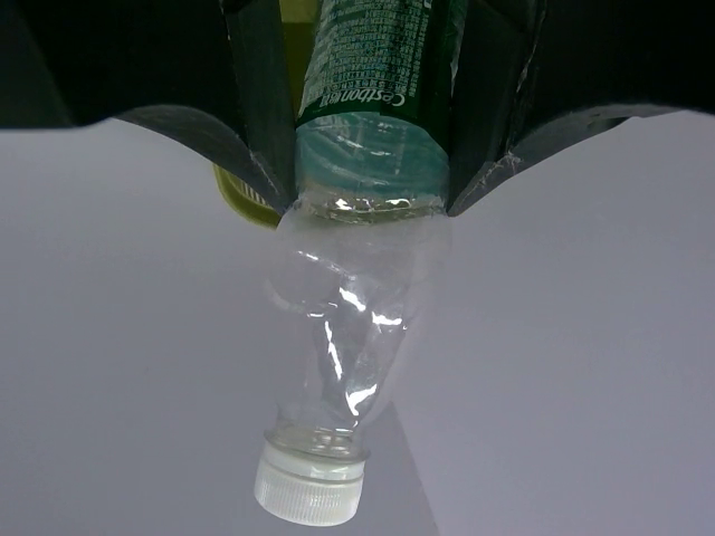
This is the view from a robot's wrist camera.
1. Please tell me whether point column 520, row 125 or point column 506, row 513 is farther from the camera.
Point column 506, row 513
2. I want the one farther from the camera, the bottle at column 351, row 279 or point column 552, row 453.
Point column 552, row 453
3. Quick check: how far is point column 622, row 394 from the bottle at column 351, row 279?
41.9 centimetres
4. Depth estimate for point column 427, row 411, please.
56.8 centimetres
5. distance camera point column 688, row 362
41.8 centimetres
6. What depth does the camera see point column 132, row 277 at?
45.4 centimetres
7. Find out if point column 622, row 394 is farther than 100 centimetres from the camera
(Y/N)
N
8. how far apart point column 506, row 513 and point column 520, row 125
51.3 centimetres
